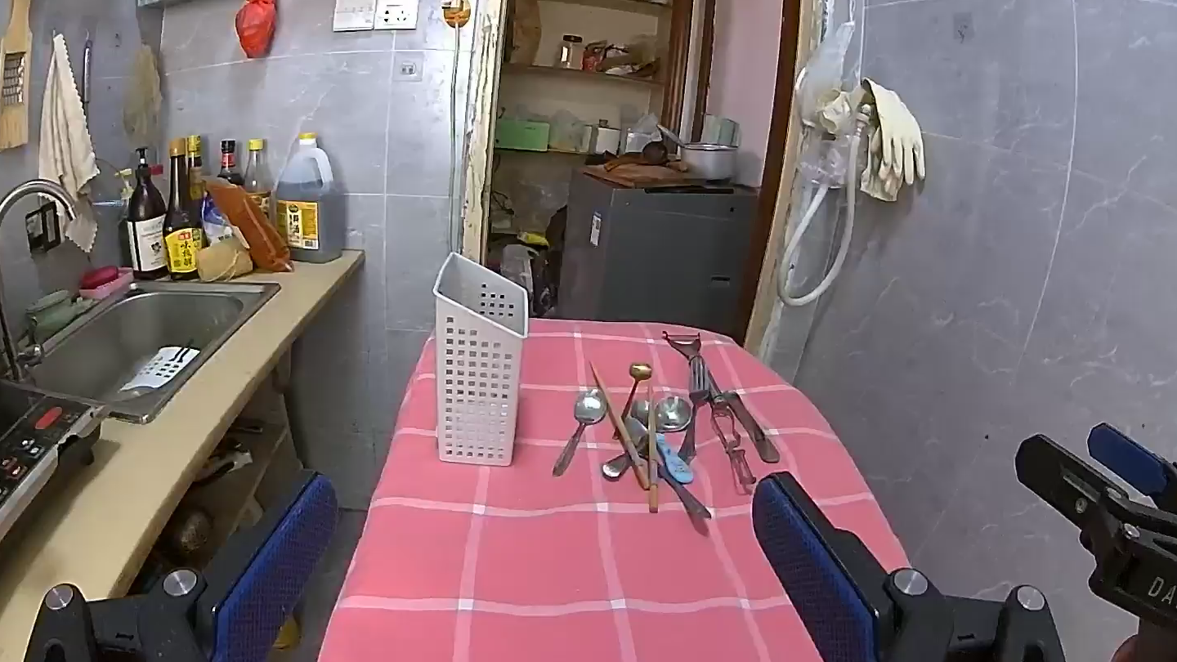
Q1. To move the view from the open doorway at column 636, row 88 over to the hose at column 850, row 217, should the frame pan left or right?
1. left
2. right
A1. 2.

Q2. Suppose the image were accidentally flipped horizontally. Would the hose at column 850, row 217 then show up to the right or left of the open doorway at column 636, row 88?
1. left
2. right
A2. 1.

